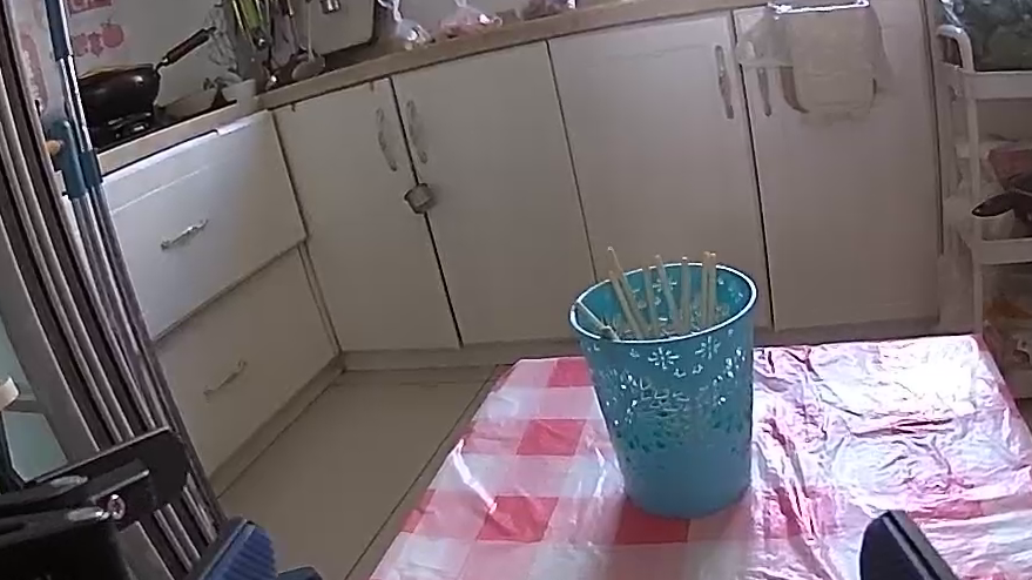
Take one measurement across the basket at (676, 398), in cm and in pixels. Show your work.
Actual size ~ 10.7 cm
Edge pixels: (600, 407), (751, 386)
Size in the image = sqrt((751 - 600)**2 + (407 - 386)**2) = 152 px
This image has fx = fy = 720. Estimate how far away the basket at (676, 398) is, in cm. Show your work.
Distance from the camera = focal length * actual size / size in the image = 720 * 10.7 / 152 = 50.7 cm
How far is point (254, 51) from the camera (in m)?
1.94
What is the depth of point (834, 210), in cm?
135.5
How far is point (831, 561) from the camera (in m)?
0.45
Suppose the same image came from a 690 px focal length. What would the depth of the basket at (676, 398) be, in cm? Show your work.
Distance from the camera = focal length * actual size / size in the image = 690 * 10.7 / 152 = 48.6 cm
